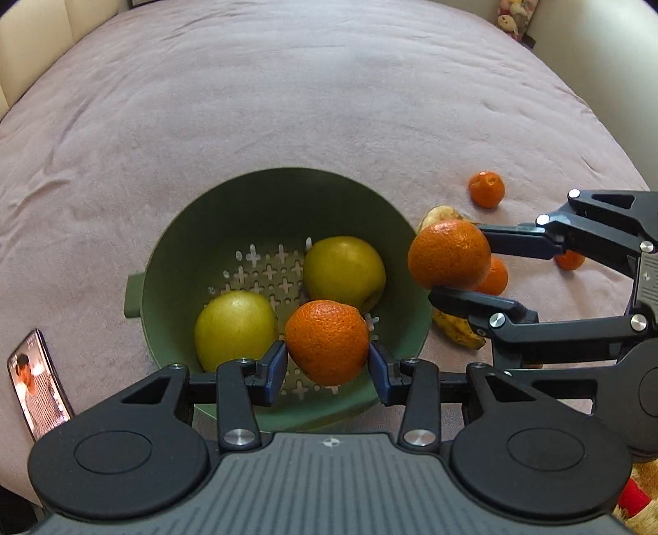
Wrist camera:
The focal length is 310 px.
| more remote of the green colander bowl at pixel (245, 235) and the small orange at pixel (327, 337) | green colander bowl |
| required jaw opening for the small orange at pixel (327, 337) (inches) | 1.6 |
